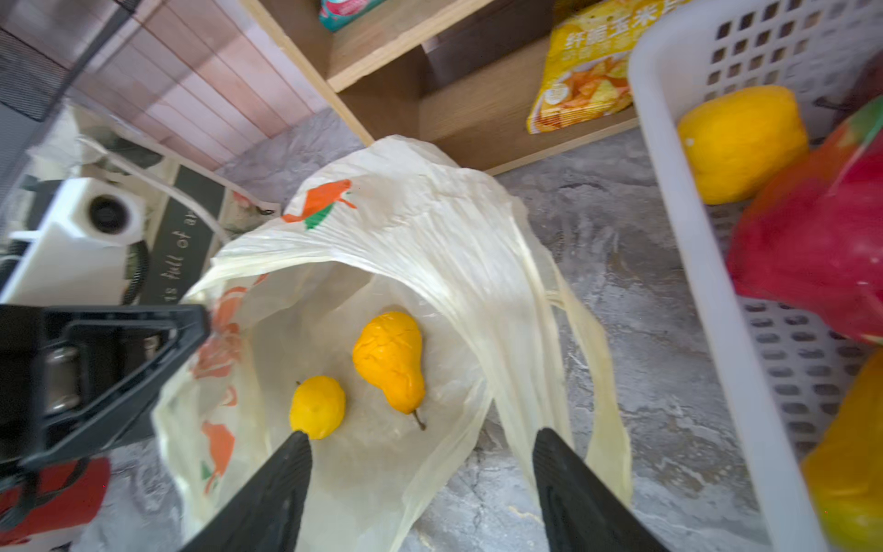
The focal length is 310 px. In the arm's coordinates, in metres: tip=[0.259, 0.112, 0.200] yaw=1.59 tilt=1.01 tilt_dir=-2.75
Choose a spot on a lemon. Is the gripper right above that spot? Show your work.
Lemon: pixel (318, 406)
Going straight down, the gripper lands at: (535, 432)
Offset right in the image ≈ -0.196 m
Offset up in the image ≈ 0.022 m
Image right, in the arm's axes = (cos(yaw), sin(yaw)) = (cos(1.59), sin(1.59)) = (-0.019, 1.000)
Image up, in the arm's axes = (-sin(yaw), cos(yaw)) = (-1.000, -0.019)
Move = offset right * image right + offset up * image up = -0.196 * (-0.019, 1.000) + 0.022 * (-1.000, -0.019) = (-0.018, -0.196) m
Goal = tip + move = (0.259, 0.112) + (-0.018, -0.196) = (0.241, -0.084) m
Distance to move = sqrt((-0.018)^2 + (-0.196)^2) = 0.197 m
Lined up (within 0.02 m)? 0.197 >= 0.02, so no
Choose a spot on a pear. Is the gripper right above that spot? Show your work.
Pear: pixel (389, 358)
Going straight down, the gripper lands at: (535, 432)
Offset right in the image ≈ -0.103 m
Offset up in the image ≈ 0.055 m
Image right, in the arm's axes = (cos(yaw), sin(yaw)) = (cos(1.59), sin(1.59)) = (-0.019, 1.000)
Image up, in the arm's axes = (-sin(yaw), cos(yaw)) = (-1.000, -0.019)
Move = offset right * image right + offset up * image up = -0.103 * (-0.019, 1.000) + 0.055 * (-1.000, -0.019) = (-0.053, -0.104) m
Goal = tip + move = (0.259, 0.112) + (-0.053, -0.104) = (0.206, 0.008) m
Distance to move = sqrt((-0.053)^2 + (-0.104)^2) = 0.117 m
Lined up (within 0.02 m)? 0.117 >= 0.02, so no
